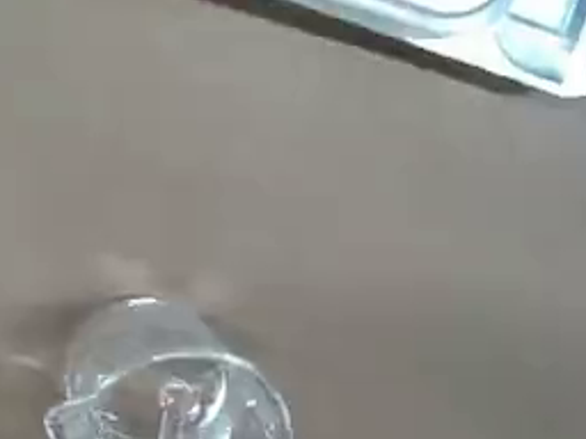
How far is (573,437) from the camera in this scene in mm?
343

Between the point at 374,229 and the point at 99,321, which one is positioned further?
the point at 374,229

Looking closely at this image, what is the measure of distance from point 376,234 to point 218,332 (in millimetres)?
63

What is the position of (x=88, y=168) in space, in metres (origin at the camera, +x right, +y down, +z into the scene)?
(-0.064, -0.016, 0.275)

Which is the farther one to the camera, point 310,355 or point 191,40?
point 310,355

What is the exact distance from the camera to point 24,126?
0.879ft

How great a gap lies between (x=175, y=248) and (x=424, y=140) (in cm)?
9.1

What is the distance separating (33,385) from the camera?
279mm

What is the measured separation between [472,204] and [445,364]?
0.058 metres

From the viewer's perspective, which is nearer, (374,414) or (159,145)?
(159,145)

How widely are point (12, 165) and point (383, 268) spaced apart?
12.8 centimetres

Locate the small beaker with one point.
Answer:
[165,435]

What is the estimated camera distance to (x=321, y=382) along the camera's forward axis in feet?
1.014

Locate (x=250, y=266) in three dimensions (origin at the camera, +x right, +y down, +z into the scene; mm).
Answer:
(-14, 16, 295)

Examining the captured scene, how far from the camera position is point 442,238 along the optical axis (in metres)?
0.315

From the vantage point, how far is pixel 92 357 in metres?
0.265

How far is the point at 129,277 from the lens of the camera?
0.284 meters

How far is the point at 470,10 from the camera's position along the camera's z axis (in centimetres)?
26.8
